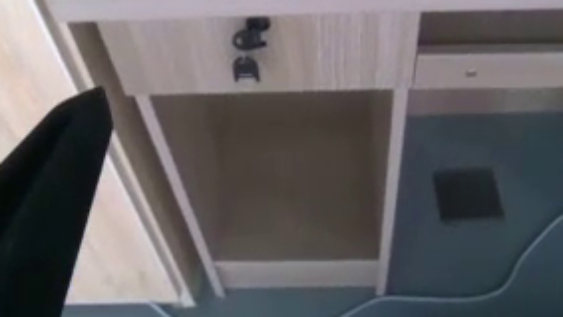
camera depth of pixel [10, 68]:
23.4 inches
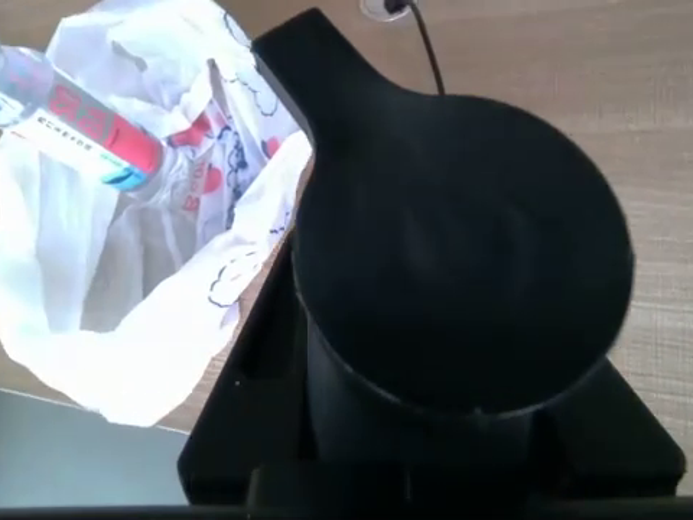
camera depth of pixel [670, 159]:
12.6 inches
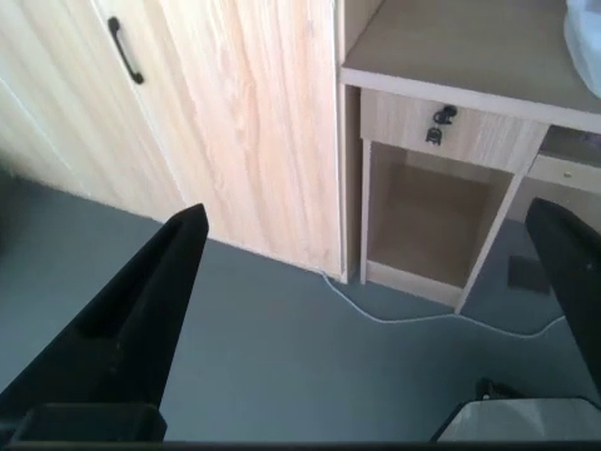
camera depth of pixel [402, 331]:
39.8 inches
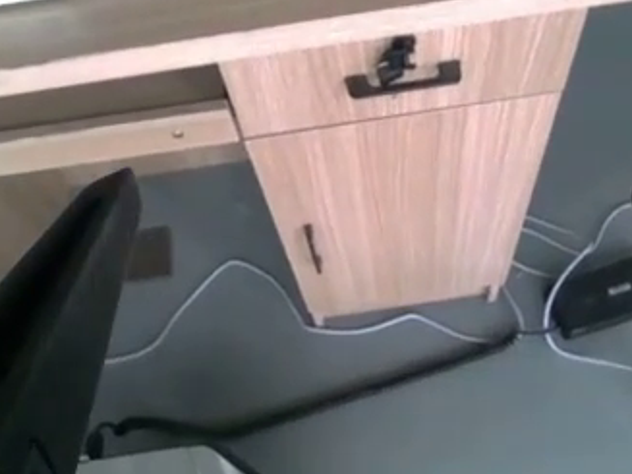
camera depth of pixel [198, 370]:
41.2 inches
